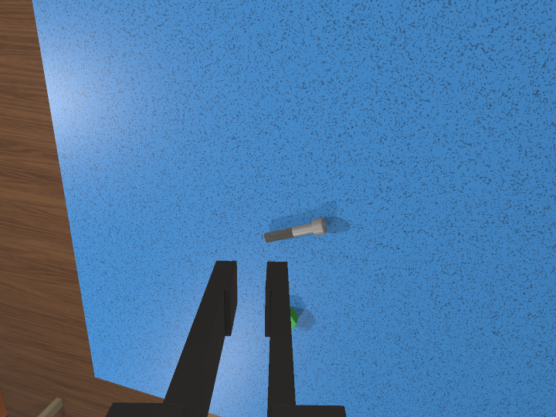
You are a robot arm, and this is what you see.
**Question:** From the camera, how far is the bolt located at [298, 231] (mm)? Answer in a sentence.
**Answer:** From the lens, the bolt located at [298, 231] is about 264 mm away.

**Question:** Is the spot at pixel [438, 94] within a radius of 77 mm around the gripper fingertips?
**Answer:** No

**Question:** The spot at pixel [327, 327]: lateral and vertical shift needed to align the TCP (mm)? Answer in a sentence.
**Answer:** Lining up the fingers on the spot at pixel [327, 327] means moving them 54 mm to the right and 109 mm down.

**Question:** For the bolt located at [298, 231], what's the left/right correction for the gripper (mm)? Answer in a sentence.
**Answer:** Compared with the fingertips, the bolt located at [298, 231] sits off to the side by 27 mm to the right.

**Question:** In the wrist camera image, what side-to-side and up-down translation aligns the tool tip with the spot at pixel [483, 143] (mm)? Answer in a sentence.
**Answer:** To line the gripper up with the spot at pixel [483, 143], it should move 139 mm to the right and 51 mm up.

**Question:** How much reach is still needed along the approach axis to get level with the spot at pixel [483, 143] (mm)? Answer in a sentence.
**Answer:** To be level with the spot at pixel [483, 143], the gripper must still advance 83 mm.

